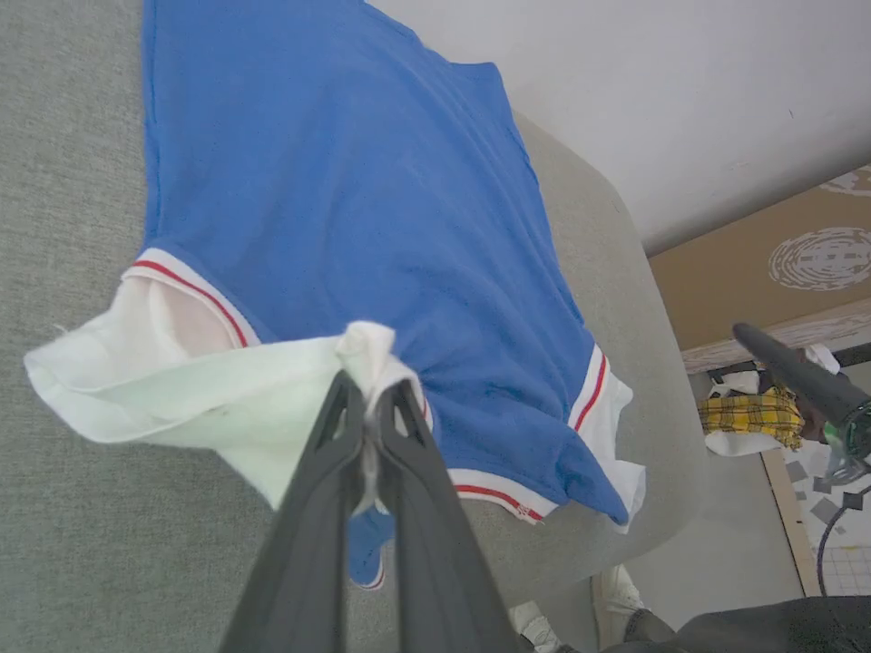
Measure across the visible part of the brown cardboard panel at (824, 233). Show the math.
Physical size ≈ 24.0 cm
Edges: (807, 191), (852, 303)
Size in pixels = √((852 - 807)² + (303 - 191)²) = 121 px
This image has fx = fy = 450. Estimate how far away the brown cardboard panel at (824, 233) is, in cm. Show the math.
Distance = focal length × physical size / size in pixels = 450 × 24.0 / 121 = 89.3 cm
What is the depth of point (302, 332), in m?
0.203
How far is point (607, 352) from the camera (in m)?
0.418
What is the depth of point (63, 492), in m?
0.150
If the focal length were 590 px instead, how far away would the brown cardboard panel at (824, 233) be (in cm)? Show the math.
Distance = focal length × physical size / size in pixels = 590 × 24.0 / 121 = 117.0 cm
